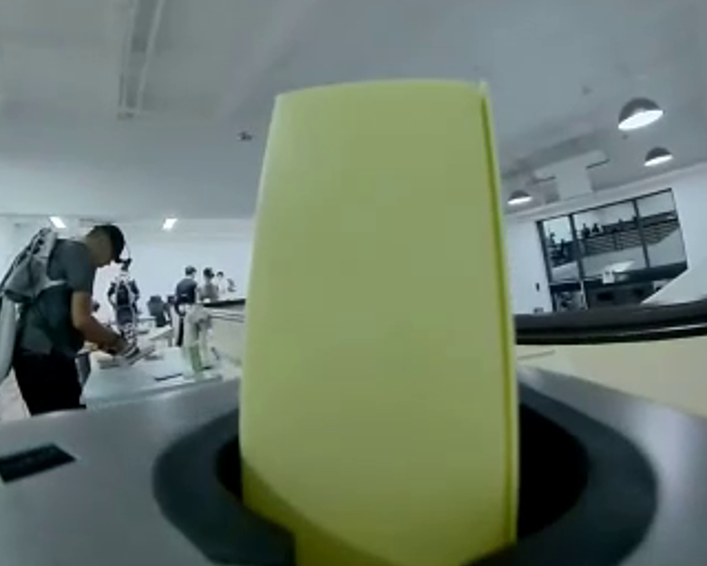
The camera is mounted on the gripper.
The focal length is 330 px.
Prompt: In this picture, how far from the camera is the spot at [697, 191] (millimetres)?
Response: 4335 mm

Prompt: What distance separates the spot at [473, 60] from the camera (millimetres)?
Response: 3180 mm

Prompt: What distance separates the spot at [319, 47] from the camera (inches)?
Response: 117.7 in

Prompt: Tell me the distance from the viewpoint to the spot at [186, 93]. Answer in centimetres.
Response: 362.5 cm

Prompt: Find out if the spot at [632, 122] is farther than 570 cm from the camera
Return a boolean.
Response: False

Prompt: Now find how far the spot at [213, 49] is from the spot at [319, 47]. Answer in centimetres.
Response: 113.5 cm

